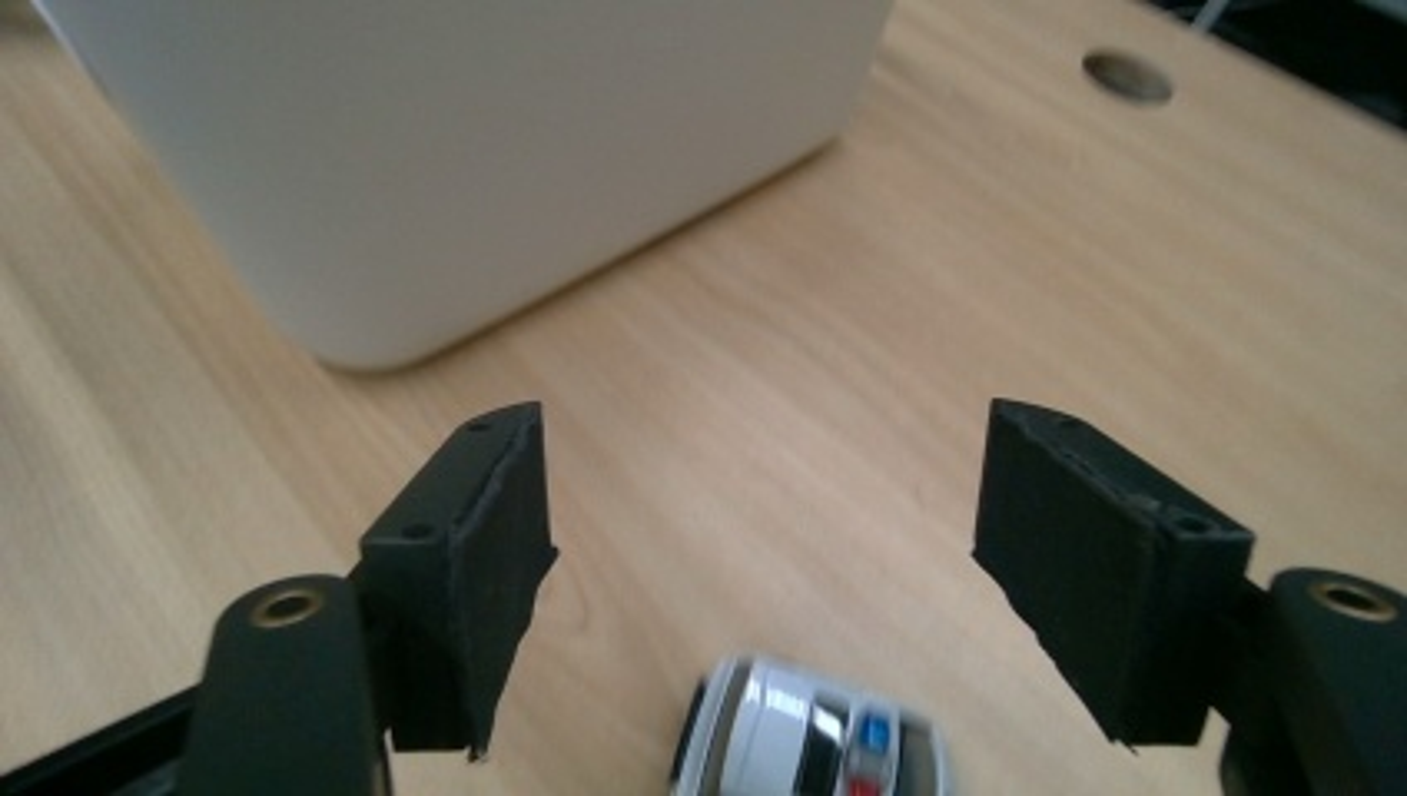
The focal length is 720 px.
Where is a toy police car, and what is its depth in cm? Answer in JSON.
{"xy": [788, 734], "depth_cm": 14.4}
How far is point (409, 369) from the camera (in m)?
0.23
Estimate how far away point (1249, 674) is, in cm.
6.3
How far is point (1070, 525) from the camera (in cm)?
7.9
